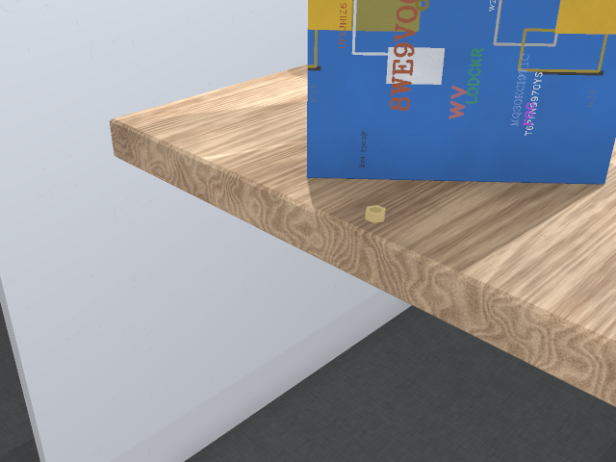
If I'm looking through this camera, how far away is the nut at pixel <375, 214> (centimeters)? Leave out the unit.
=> 35.4
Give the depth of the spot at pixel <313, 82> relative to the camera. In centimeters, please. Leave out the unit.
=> 37.6
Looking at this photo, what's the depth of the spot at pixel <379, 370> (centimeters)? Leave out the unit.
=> 129.5
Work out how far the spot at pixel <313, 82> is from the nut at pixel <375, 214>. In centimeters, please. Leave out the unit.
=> 8.1
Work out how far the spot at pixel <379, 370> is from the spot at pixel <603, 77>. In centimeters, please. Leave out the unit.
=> 98.7
